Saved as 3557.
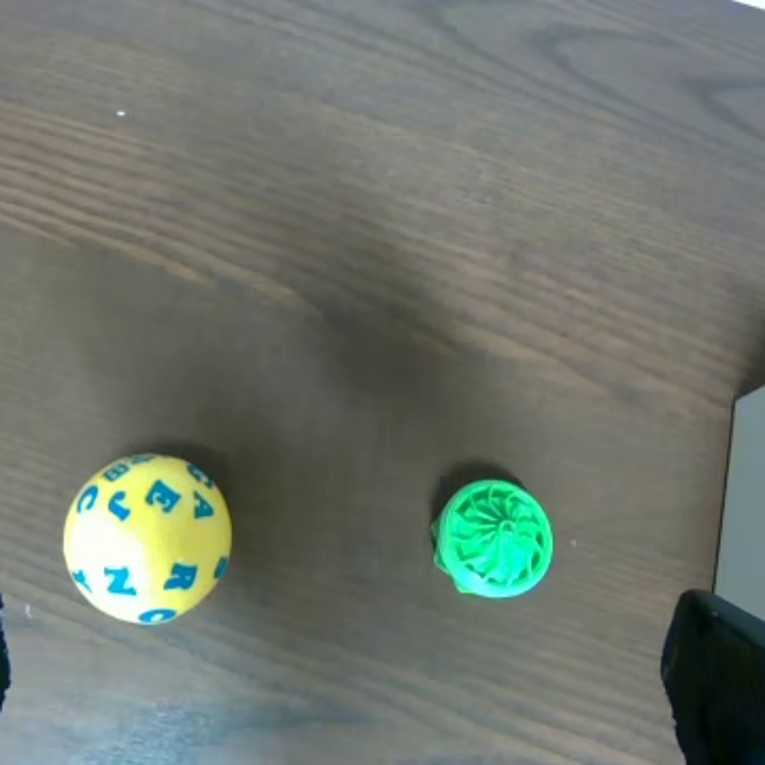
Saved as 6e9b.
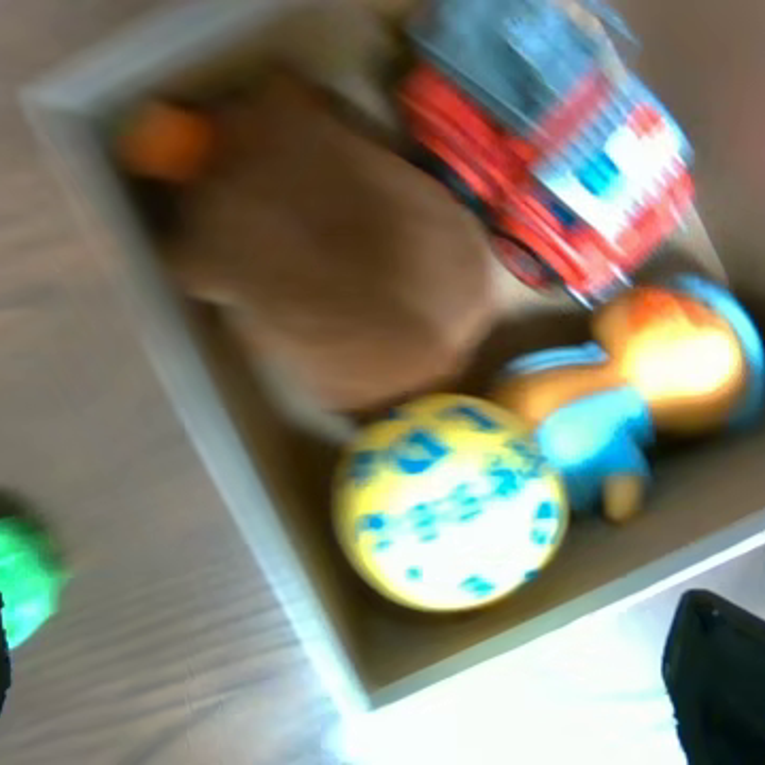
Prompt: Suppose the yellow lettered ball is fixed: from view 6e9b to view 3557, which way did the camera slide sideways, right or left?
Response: right

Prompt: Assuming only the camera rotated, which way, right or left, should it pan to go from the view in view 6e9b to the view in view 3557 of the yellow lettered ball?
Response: right

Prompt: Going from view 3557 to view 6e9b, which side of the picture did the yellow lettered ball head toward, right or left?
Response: right

